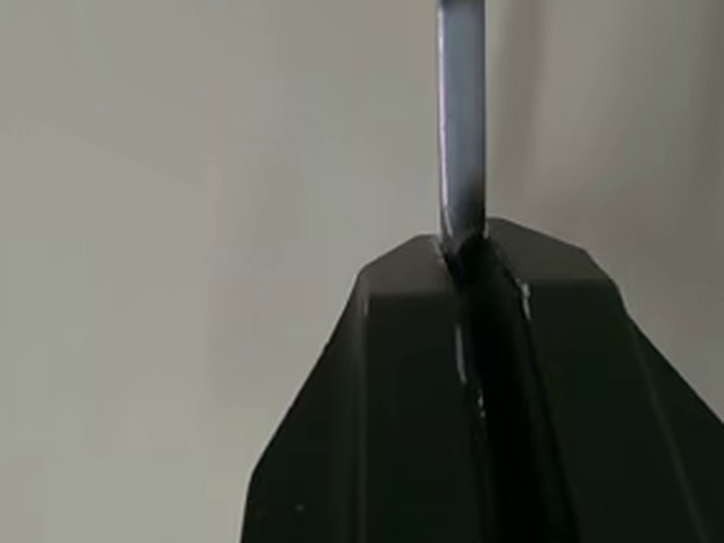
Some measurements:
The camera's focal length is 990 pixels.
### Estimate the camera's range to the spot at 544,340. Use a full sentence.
Relative to the camera, the spot at 544,340 sits at a depth of 7.1 cm.

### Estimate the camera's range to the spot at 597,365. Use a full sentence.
Relative to the camera, the spot at 597,365 sits at a depth of 6.9 cm.

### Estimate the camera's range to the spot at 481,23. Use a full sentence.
Relative to the camera, the spot at 481,23 sits at a depth of 9.5 cm.

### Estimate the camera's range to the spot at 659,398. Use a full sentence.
Relative to the camera, the spot at 659,398 sits at a depth of 6.9 cm.

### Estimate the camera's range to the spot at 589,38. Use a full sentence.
Relative to the camera, the spot at 589,38 sits at a depth of 11.2 cm.

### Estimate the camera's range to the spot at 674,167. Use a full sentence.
Relative to the camera, the spot at 674,167 sits at a depth of 11.2 cm.

